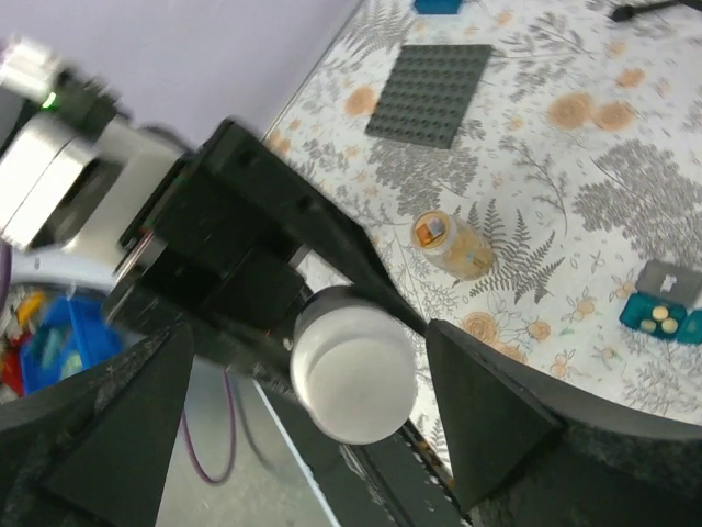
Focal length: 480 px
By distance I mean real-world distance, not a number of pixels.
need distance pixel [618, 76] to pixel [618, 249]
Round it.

17 centimetres

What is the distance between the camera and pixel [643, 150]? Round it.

44 centimetres

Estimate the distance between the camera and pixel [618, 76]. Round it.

47 centimetres

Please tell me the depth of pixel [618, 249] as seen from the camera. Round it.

43 centimetres

